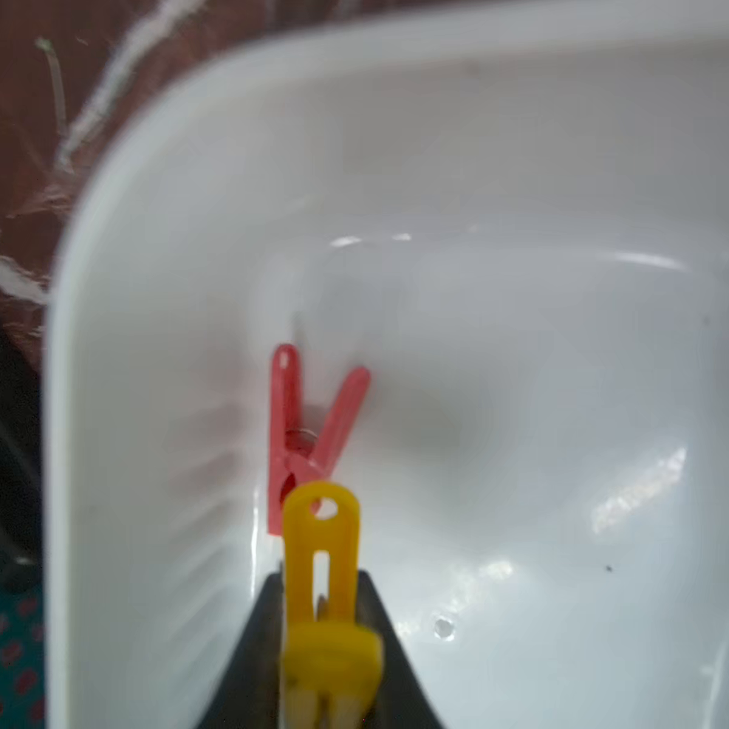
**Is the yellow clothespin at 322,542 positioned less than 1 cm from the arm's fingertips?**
No

